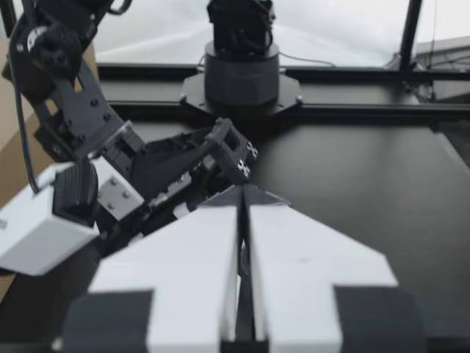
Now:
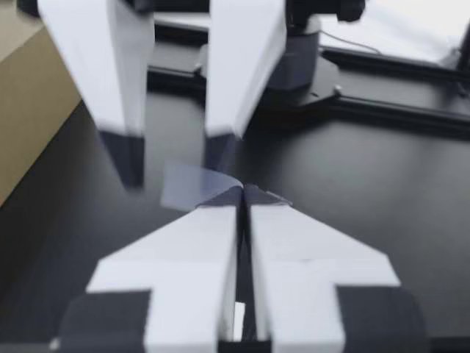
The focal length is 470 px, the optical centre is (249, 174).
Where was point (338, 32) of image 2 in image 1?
[294, 53]
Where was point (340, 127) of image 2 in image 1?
[306, 129]
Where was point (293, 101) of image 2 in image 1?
[264, 112]
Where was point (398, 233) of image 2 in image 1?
[360, 201]
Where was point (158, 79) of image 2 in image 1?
[147, 111]
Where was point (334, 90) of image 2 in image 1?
[296, 100]
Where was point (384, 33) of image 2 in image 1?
[336, 48]
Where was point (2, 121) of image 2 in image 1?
[39, 154]
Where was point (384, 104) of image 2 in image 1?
[340, 106]
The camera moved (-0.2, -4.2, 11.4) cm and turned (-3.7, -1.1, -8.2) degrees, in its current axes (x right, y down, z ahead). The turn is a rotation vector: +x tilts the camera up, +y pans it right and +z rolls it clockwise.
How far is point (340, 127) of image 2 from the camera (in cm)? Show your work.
Same point in image 1: (306, 129)
Lens distortion: small
Without the rotation = (306, 129) rotated by (3.7, 1.1, 8.2) degrees = (324, 107)
Shift in y = 107 − 127 = -20 px
Pixels from centre = 107 − 174 = -67 px
Depth = (focal length × move down − pixels from centre × move ahead) ÷ shift = (470 × (-4.2) − (-67) × 11.4) ÷ (-20) = (-1974 − (-763.8)) ÷ (-20) = -1210.2 ÷ (-20) = 60.5 cm
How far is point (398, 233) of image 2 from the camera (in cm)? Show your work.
Same point in image 1: (360, 201)
Lens distortion: small
Without the rotation = (360, 201) rotated by (3.7, 1.1, 8.2) degrees = (366, 187)
Shift in y = 187 − 233 = -46 px
Pixels from centre = 187 − 174 = 13 px
Depth = (focal length × move down − pixels from centre × move ahead) ÷ shift = (470 × (-4.2) − 13 × 11.4) ÷ (-46) = (-1974 − 148.2) ÷ (-46) = -2122.2 ÷ (-46) = 46.1 cm
